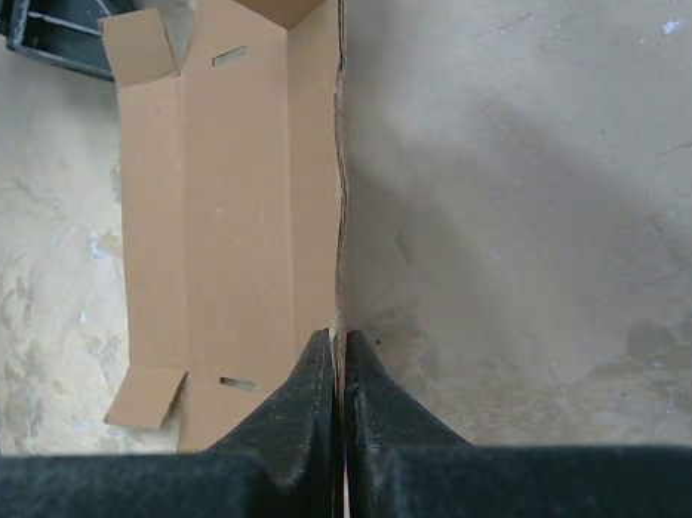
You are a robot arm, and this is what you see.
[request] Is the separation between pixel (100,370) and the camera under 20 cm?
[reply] No
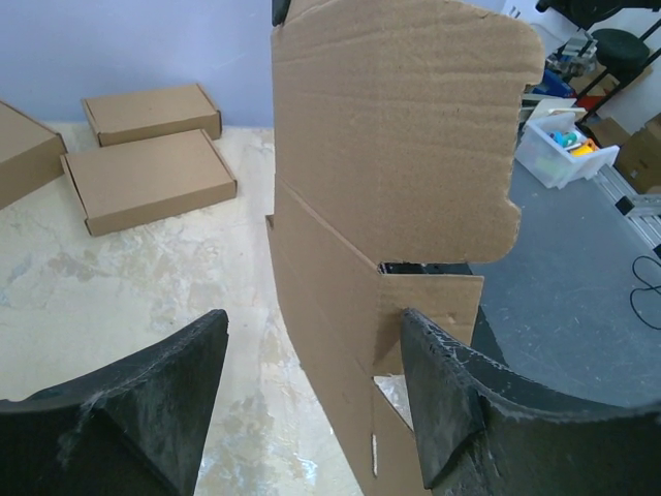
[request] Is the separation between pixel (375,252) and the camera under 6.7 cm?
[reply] No
